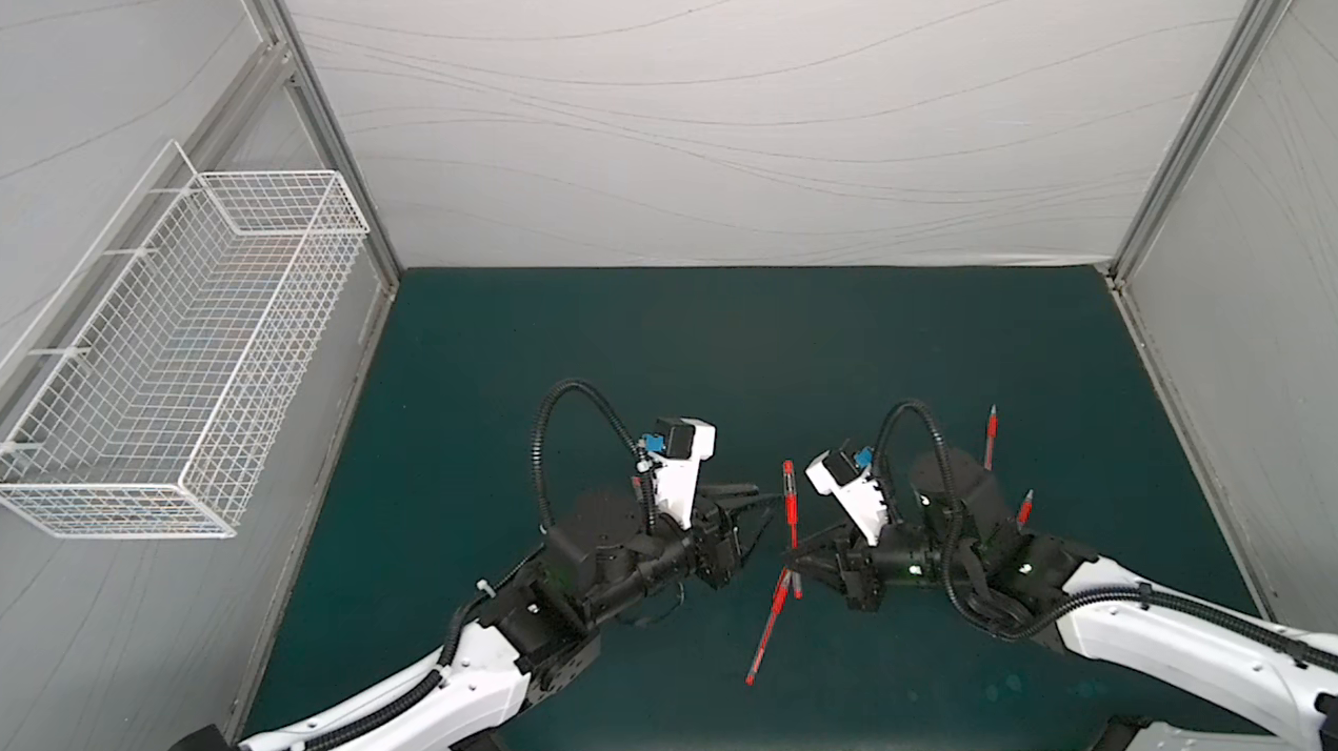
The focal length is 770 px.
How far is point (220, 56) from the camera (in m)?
0.857
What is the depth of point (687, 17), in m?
0.939
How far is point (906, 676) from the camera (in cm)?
84.6
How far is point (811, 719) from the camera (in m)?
0.818
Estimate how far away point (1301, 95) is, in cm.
90.3
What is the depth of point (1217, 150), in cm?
105.4
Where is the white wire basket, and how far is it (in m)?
(159, 386), 0.700 m
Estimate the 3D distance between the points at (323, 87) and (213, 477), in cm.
62.7
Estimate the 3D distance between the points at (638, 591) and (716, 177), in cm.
66.5
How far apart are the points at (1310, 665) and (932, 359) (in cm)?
70.4
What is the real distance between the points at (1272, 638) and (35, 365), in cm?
92.0
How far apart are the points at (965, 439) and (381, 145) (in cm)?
90.6
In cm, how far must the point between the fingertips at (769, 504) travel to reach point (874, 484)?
10.5
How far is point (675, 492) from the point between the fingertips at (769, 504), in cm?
11.7
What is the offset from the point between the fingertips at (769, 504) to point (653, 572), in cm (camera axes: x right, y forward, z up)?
-10.3, -9.4, -3.8
